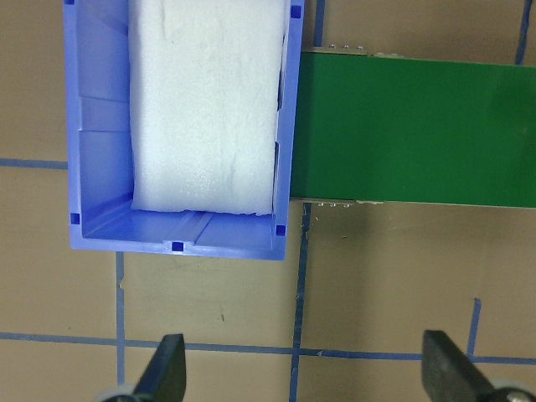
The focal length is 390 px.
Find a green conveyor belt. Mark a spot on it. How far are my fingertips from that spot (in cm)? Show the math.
Where the fingertips would meet: at (300, 341), depth: about 16.0 cm
Green conveyor belt: at (391, 129), depth: about 41.0 cm
Forward = object depth - fingertip depth = 41.0 - 16.0 = 25.0 cm
Right of the fingertips: about 11.5 cm
Down from the fingertips: about -13.5 cm
Total distance = sqrt(forward^2 + right^2 + down^2) = sqrt(25.0^2 + 11.5^2 + (-13.5)^2) = 30.7 cm
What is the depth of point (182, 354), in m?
0.142
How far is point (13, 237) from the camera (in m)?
0.504
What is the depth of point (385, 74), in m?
0.400
